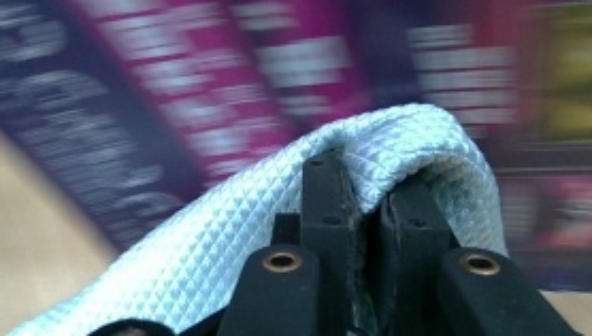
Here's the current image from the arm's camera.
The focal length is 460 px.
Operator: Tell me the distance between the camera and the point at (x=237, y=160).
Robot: 148 millimeters
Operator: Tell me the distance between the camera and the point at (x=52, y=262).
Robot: 223 millimeters
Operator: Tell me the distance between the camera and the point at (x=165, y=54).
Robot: 120 millimeters
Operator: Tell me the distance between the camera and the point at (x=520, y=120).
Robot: 124 millimeters
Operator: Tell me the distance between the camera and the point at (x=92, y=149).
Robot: 152 millimeters
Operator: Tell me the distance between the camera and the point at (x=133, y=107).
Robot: 135 millimeters
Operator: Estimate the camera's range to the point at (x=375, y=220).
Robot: 92 millimeters
